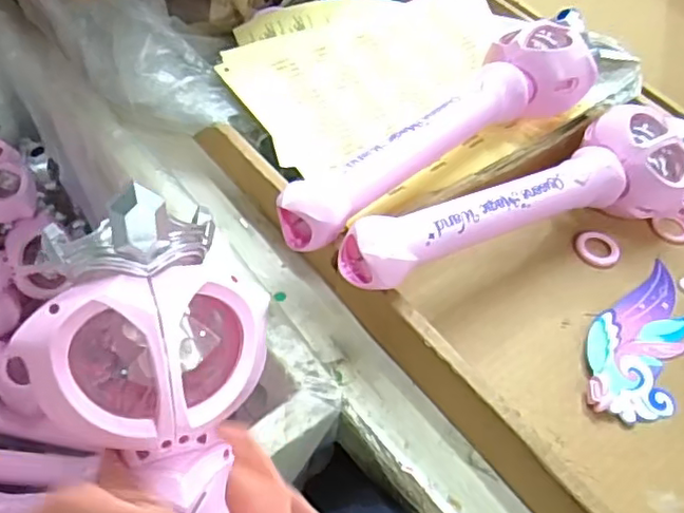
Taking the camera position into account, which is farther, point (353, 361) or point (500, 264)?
point (500, 264)

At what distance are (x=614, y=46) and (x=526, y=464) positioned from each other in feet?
1.417

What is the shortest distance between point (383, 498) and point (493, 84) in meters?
0.343

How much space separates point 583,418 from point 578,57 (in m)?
0.312

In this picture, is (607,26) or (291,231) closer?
(291,231)

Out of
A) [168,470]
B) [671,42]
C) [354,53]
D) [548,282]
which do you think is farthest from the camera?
[671,42]

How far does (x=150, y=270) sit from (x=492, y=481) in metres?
0.286

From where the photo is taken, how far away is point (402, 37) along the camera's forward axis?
2.153ft

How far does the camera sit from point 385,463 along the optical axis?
1.430 feet

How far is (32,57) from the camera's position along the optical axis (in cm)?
63.0

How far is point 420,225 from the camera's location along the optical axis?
448 millimetres

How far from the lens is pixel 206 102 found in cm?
55.9

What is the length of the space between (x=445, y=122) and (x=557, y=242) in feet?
0.496

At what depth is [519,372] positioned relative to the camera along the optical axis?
1.589ft

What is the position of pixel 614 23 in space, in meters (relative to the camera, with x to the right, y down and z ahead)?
(0.346, -0.295, 0.821)

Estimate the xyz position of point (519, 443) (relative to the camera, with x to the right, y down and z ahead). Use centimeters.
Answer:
(11.0, 11.5, 40.0)

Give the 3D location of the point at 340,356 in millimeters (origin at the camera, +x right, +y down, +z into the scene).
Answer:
(-1, 75, 485)

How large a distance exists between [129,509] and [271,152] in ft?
1.164

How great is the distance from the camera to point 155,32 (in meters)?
0.566

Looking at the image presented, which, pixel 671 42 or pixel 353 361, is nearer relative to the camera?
pixel 353 361

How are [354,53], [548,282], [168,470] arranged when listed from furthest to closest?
[354,53] > [548,282] > [168,470]

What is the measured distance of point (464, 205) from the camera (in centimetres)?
46.9

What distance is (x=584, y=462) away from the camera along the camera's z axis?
1.468 feet
